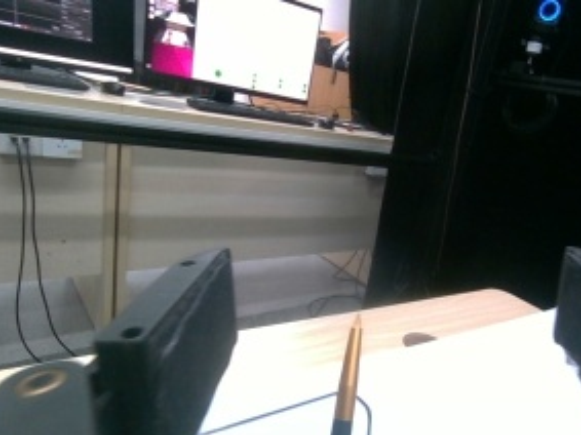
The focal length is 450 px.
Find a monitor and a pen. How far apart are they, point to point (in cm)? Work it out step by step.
Monitor: pixel (230, 46), depth ≈ 160.2 cm
Pen: pixel (345, 403), depth ≈ 17.2 cm
Offset in the image plane ≈ 90.0 cm
Depth offset = 160.2 − 17.2 = 143.0 cm
Distance = √(offset in the image plane² + depth offset²) = √(90.0² + 143.0²) = 169.0 cm
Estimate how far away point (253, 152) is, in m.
1.058
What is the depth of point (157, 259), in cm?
143.6
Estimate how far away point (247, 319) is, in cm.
182.9
